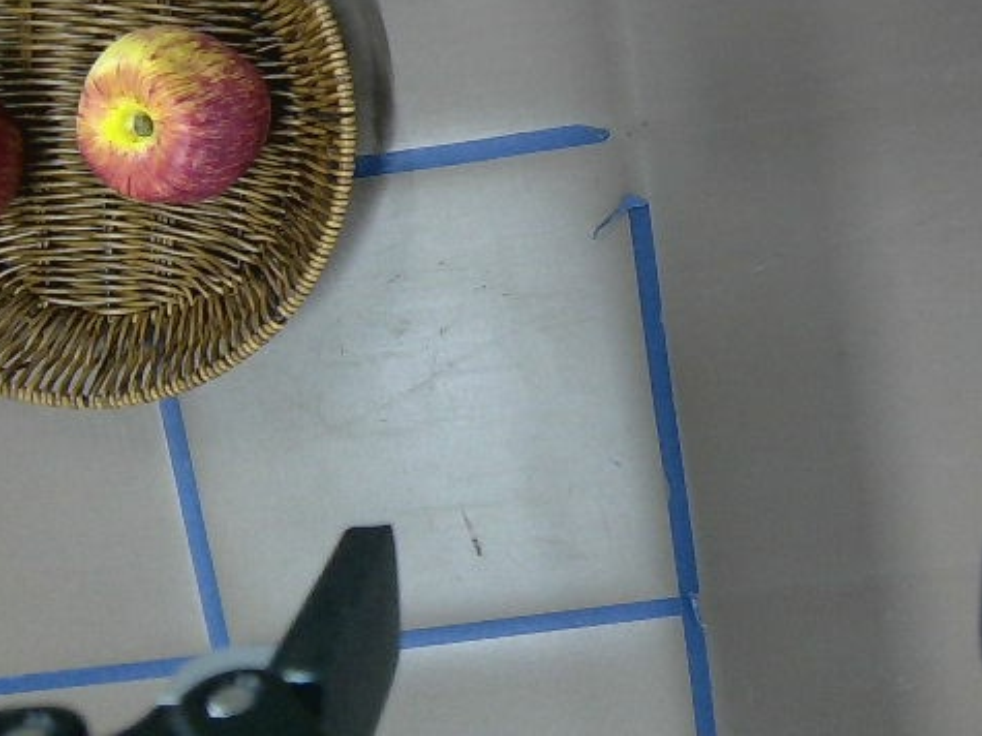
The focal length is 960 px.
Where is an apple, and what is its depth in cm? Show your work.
Pixel: (174, 104)
Edges: (132, 196), (211, 37)
Size in pixels = √((211 - 132)² + (196 - 37)²) = 178 px
Actual size ≈ 7.3 cm
Distance from the camera = focal length · actual size / size in pixels = 960 · 7.3 / 178 = 39.4 cm
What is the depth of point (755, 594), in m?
0.463
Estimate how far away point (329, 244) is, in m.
0.425
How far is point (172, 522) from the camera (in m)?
0.461
